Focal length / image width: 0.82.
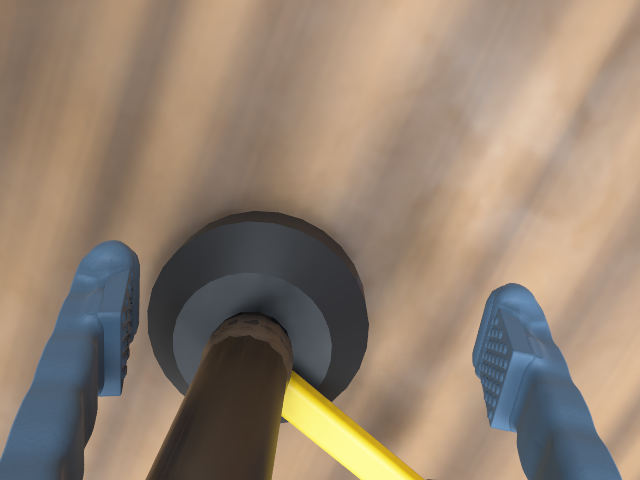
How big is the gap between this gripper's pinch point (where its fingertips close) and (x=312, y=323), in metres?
0.023

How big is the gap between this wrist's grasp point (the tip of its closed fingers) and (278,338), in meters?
0.019

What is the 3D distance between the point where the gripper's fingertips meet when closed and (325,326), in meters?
0.024

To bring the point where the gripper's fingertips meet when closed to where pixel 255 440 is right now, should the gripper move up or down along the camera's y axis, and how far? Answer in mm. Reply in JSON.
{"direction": "down", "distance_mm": 28}

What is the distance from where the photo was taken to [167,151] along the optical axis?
21.6 cm

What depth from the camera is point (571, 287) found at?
229 millimetres

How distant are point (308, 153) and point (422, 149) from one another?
0.046 meters

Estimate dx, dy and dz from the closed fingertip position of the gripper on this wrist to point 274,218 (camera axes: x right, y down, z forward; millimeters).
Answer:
(-16, -31, 34)

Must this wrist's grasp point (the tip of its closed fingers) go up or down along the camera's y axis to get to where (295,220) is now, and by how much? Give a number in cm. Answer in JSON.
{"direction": "up", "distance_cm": 3.0}

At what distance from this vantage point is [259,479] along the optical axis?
0.123 meters

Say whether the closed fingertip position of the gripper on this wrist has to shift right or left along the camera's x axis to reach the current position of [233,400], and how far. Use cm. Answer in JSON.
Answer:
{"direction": "left", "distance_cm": 2.1}

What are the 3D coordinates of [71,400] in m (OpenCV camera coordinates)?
(-0.048, 0.031, 0.104)

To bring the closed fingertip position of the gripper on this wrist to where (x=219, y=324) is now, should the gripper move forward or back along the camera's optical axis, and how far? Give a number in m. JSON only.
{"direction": "forward", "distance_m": 0.022}

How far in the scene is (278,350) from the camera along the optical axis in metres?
0.179

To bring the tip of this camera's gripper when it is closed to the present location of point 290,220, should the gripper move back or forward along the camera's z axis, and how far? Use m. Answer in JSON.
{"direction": "forward", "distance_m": 0.038}

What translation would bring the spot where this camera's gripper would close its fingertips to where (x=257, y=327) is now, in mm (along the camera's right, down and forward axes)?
(-19, 8, 6)

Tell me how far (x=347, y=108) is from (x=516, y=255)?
0.094 m

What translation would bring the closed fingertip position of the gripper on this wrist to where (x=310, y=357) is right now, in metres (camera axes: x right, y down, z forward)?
(-0.001, 0.022, 0.025)

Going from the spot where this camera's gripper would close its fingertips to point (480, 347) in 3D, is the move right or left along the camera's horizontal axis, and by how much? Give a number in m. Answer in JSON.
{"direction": "right", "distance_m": 0.055}

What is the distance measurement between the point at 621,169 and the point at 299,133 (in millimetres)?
131
